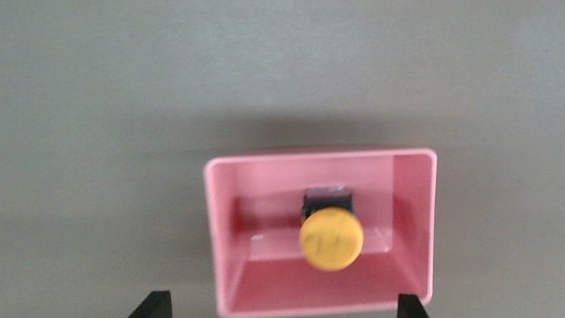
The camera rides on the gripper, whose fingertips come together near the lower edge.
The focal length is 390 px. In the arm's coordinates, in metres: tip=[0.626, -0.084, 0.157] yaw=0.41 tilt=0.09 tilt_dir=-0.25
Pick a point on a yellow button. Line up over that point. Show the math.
Yellow button: at (332, 234)
Where the gripper would land: (284, 205)
Error right in the image: about 0.028 m
Error up in the image: about 0.004 m
Image right, in the arm's axes = (cos(yaw), sin(yaw)) = (cos(0.41), sin(0.41)) = (0.917, 0.399)
Image up, in the arm's axes = (-sin(yaw), cos(yaw)) = (-0.399, 0.917)
Move = error right * image right + error up * image up = 0.028 * (0.917, 0.399) + 0.004 * (-0.399, 0.917) = (0.024, 0.015) m
New position = tip + move = (0.626, -0.084) + (0.024, 0.015) = (0.650, -0.069) m
Length of the move = sqrt(0.024^2 + 0.015^2) = 0.028 m
Lined up already (within 0.02 m)? 0.028 >= 0.02, so no
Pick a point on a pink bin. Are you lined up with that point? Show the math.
Pink bin: at (265, 278)
Where the gripper would land: (284, 205)
Error right in the image: about -0.016 m
Error up in the image: about -0.051 m
Image right, in the arm's axes = (cos(yaw), sin(yaw)) = (cos(0.41), sin(0.41)) = (0.917, 0.399)
Image up, in the arm's axes = (-sin(yaw), cos(yaw)) = (-0.399, 0.917)
Move = error right * image right + error up * image up = -0.016 * (0.917, 0.399) + (-0.051) * (-0.399, 0.917) = (0.006, -0.053) m
New position = tip + move = (0.626, -0.084) + (0.006, -0.053) = (0.632, -0.137) m
Length of the move = sqrt(0.006^2 + (-0.053)^2) = 0.053 m
Lined up (within 0.02 m)? 0.053 >= 0.02, so no
